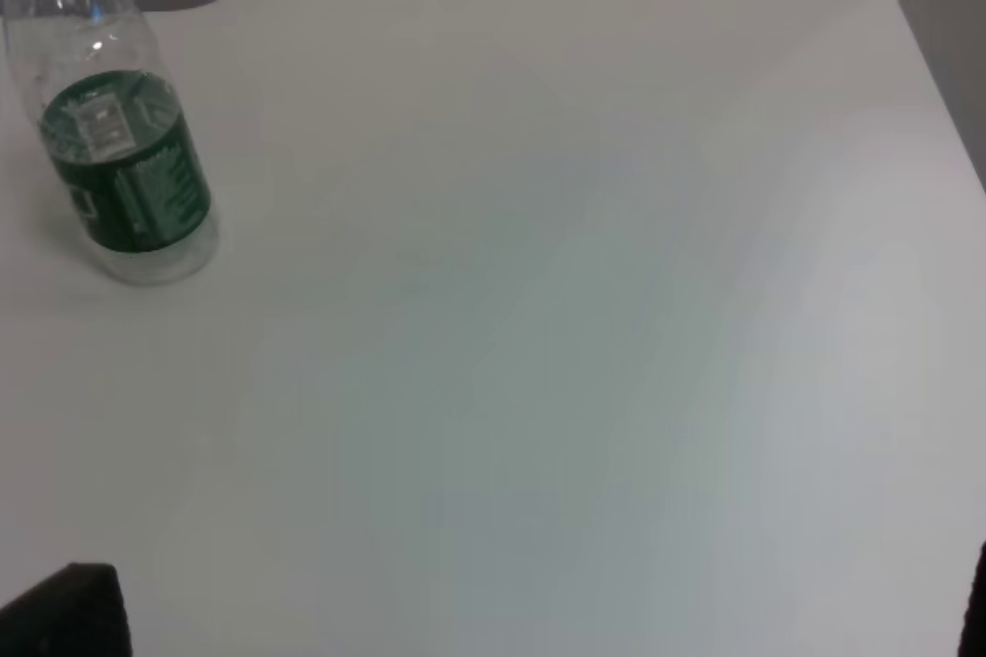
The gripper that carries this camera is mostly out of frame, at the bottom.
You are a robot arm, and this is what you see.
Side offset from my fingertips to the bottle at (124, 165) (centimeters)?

14.7 centimetres left

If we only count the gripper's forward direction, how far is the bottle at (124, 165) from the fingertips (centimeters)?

29.2 centimetres

